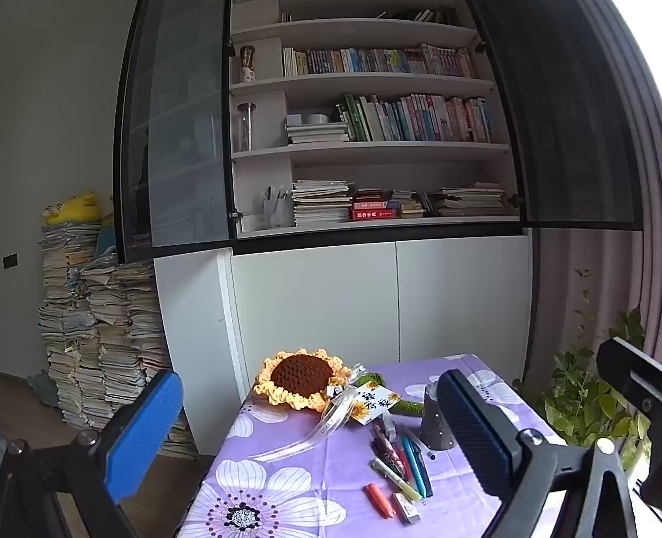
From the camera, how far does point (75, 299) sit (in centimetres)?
97.9

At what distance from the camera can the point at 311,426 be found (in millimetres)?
511

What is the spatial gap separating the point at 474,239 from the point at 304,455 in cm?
83.5

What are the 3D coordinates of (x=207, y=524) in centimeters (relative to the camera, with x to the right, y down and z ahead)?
(-15.4, 32.8, 26.3)

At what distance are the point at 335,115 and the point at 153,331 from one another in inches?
42.34

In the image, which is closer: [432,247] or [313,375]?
[313,375]

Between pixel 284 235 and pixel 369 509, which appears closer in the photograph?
pixel 369 509

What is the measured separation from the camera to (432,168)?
4.028 feet

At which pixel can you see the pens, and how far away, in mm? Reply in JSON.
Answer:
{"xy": [398, 461], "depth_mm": 385}

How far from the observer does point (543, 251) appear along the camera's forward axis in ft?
3.09

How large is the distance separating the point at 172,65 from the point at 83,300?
102.3 centimetres

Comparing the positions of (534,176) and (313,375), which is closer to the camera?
(313,375)

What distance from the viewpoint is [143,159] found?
0.48m

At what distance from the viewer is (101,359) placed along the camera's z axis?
100.0 cm

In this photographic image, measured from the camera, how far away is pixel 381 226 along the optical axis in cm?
94.5

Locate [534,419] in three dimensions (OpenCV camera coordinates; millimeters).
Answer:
(382, 269, 417)

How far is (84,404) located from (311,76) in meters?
1.77

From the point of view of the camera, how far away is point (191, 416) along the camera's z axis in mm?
930
